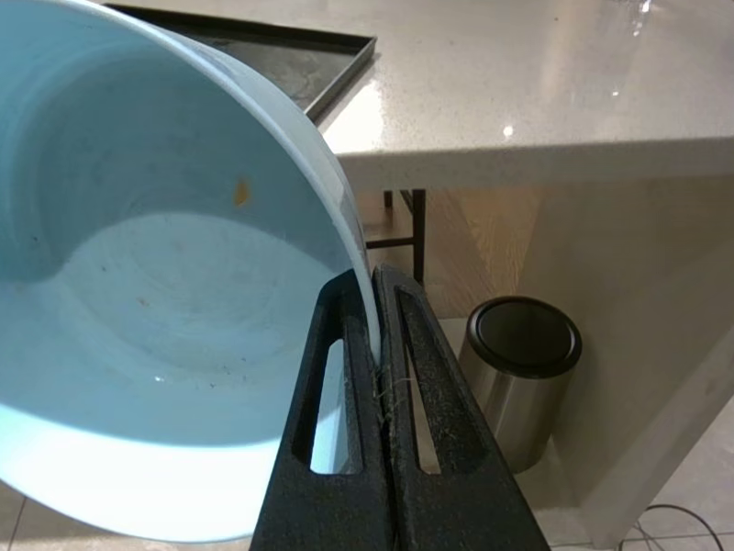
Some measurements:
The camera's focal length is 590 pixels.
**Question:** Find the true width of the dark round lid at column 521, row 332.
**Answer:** 20.0 cm

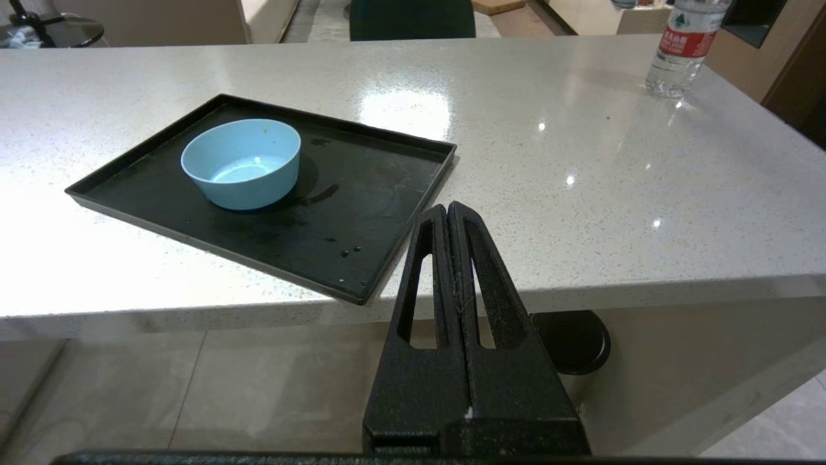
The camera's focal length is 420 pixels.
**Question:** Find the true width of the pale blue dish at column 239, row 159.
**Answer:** 12.1 cm

